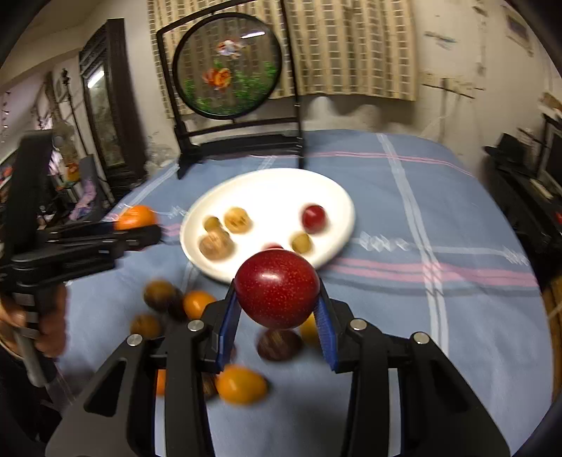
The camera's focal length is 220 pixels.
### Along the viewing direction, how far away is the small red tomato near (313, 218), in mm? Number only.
278

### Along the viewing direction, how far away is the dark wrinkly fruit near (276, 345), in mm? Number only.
176

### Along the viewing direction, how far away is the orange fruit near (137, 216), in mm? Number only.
162

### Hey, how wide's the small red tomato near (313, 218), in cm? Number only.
3.3

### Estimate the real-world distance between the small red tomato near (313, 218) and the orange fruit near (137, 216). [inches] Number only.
8.1

